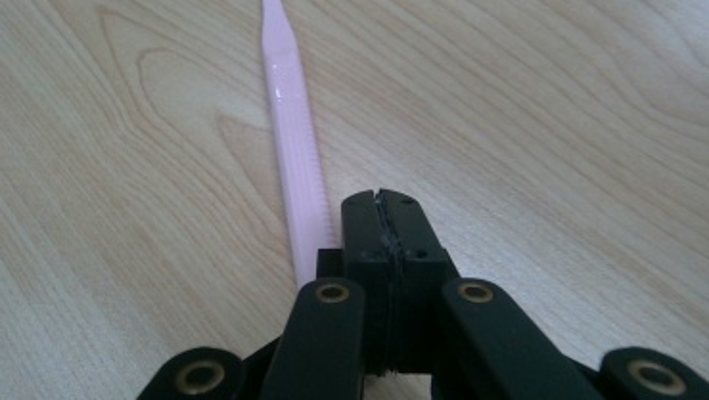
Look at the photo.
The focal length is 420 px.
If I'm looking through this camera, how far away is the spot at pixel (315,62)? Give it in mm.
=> Maybe 144mm.
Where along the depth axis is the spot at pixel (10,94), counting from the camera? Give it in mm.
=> 143mm.
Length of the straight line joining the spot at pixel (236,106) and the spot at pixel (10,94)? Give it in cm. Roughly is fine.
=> I'd say 8cm.
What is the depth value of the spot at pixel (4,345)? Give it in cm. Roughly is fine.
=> I'd say 11cm.
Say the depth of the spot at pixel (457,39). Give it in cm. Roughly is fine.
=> That's 15cm.
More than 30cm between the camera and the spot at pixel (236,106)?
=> no
